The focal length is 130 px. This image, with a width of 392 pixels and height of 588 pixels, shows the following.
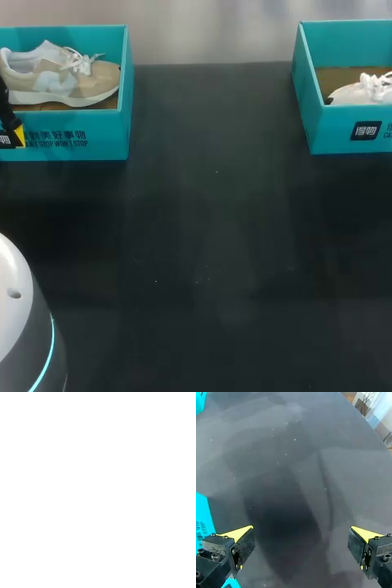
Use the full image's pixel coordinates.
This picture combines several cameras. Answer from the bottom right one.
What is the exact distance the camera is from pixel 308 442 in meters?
0.383

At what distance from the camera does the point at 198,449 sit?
355 millimetres

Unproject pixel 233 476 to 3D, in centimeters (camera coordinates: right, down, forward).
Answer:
(-16.9, -3.4, 33.8)

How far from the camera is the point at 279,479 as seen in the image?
0.344 m

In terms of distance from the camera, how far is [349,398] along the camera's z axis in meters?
1.538

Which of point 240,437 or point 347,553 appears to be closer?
point 347,553

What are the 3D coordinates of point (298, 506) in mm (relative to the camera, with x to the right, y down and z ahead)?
(11, 41, 327)

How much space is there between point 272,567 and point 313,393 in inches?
25.92

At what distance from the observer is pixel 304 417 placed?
0.415m

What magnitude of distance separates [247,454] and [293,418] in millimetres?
204

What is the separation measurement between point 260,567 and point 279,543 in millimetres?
80

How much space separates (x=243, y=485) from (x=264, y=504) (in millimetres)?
78

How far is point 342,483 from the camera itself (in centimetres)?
35.2

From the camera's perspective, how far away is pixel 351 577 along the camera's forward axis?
0.277m

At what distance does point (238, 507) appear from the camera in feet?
1.036

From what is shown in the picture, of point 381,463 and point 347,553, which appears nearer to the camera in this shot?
point 347,553

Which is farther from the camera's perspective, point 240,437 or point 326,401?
point 326,401
